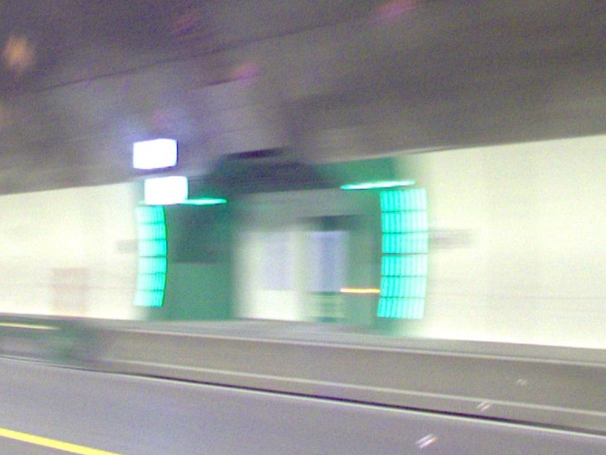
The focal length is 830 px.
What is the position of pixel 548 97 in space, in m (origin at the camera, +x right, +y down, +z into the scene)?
(3.44, -1.77, 12.12)

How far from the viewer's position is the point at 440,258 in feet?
44.7

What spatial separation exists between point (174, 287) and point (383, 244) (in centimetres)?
527

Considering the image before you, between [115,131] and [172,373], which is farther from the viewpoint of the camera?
[115,131]

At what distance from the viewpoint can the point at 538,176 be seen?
497 inches

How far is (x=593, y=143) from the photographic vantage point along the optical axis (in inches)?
476

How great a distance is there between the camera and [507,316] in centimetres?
1296

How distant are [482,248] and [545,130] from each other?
2040 mm

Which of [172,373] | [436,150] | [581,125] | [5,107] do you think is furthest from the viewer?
[5,107]

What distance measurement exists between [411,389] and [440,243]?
6150 mm

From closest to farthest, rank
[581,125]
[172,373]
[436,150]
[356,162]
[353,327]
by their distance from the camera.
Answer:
[172,373], [581,125], [436,150], [356,162], [353,327]

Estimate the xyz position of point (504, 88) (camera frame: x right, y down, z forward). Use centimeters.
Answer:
(289, -194, 1237)

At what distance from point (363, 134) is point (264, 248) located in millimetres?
4291

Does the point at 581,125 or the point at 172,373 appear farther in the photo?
the point at 581,125

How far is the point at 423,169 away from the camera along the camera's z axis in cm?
1362

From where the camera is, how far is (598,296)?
1223cm

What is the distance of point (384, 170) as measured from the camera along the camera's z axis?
46.0 feet

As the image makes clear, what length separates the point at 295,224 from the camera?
16.9 meters

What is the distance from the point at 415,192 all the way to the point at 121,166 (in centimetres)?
679

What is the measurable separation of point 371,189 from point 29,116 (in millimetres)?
8336

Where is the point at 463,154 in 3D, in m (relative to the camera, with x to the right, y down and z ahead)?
(2.47, -1.10, 13.20)

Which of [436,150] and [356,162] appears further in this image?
[356,162]

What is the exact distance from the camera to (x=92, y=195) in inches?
725
